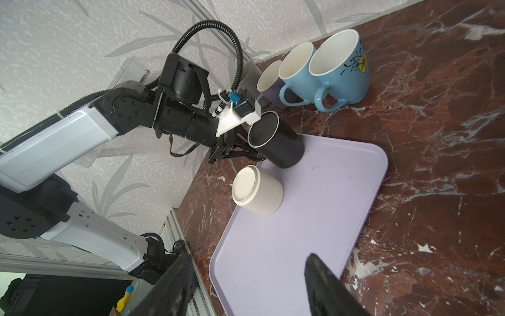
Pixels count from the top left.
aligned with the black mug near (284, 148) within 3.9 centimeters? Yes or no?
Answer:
No
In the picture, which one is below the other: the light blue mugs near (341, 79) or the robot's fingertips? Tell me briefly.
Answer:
In the picture, the robot's fingertips are below the light blue mugs near (341, 79).
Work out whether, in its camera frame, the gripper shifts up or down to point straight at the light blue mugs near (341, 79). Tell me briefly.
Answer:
Up, in the image.
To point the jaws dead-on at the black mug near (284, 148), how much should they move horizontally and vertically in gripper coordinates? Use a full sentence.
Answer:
The gripper should go 8.1 centimeters to the right and 5.4 centimeters down.
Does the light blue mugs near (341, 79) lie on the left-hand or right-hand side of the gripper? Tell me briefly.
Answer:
The answer is right.
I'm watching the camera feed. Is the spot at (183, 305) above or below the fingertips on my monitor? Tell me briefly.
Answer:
In the photo, the spot at (183, 305) is below the fingertips.
